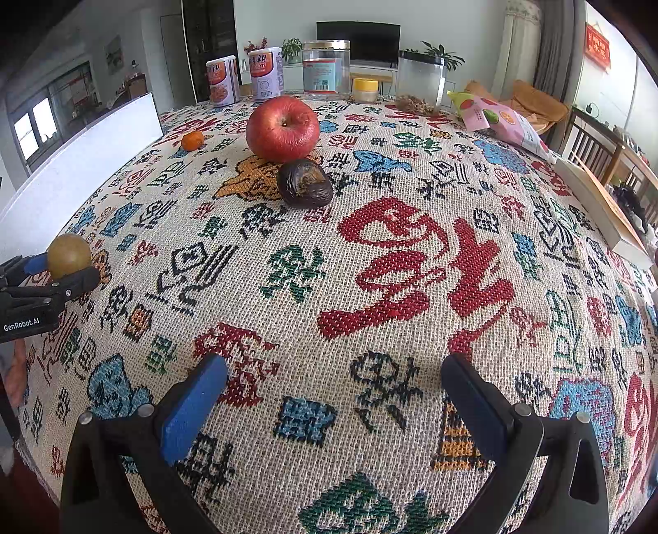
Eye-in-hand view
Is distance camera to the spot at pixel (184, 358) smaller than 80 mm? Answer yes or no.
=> No
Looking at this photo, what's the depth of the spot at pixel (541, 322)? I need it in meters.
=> The camera is 0.117 m from the spot at pixel (541, 322).
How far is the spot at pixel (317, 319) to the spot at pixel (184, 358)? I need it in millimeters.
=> That's roughly 73 mm.
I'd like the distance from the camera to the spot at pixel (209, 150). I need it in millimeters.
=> Roughly 258 mm from the viewpoint.
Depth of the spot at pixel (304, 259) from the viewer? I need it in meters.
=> Maybe 0.146 m.
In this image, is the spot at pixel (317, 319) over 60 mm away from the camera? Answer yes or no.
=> Yes
